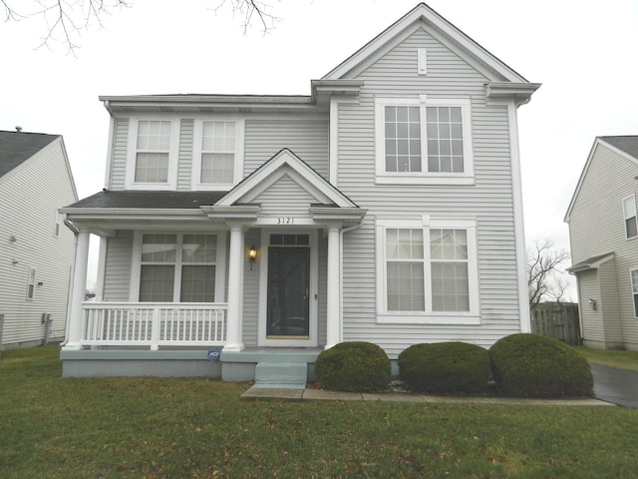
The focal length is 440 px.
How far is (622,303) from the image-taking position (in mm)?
16688

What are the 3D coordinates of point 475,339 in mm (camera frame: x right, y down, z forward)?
(3256, 2091, 9219)

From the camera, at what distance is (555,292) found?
156ft

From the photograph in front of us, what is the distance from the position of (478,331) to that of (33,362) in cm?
1143

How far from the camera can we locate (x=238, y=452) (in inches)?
182

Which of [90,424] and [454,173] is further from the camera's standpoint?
[454,173]

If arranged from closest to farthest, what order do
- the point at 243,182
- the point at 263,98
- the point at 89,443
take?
the point at 89,443
the point at 243,182
the point at 263,98

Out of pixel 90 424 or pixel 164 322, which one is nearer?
pixel 90 424

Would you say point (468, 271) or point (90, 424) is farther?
point (468, 271)

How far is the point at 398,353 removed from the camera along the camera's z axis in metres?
9.13

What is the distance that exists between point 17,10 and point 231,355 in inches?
245

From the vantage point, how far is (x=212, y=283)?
33.4ft

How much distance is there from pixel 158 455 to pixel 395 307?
5.82 metres

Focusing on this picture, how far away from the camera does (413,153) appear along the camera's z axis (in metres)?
9.84

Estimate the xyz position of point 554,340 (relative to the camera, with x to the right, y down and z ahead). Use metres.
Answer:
(4.11, 1.76, 7.69)

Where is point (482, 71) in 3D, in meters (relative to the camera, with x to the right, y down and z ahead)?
(3.75, -3.84, 10.11)

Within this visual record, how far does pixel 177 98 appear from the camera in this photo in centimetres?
1048

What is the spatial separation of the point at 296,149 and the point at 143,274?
15.4 ft

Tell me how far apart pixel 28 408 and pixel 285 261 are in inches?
213

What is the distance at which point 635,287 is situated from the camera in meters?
15.9

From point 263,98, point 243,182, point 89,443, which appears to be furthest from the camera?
point 263,98

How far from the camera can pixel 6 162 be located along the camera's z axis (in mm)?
16297

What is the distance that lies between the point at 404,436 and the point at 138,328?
21.5 feet
